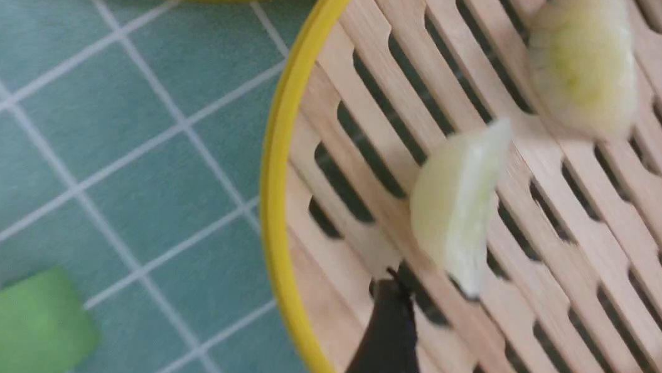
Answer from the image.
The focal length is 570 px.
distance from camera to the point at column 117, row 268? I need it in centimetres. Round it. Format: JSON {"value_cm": 21}
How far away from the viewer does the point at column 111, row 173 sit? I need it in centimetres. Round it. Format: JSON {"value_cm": 21}
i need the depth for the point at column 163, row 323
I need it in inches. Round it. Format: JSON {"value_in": 8}
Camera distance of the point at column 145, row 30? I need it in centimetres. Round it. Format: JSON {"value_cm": 20}
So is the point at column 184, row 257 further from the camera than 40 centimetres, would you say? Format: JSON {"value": false}
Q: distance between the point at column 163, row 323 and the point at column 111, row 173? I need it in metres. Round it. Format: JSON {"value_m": 0.06}
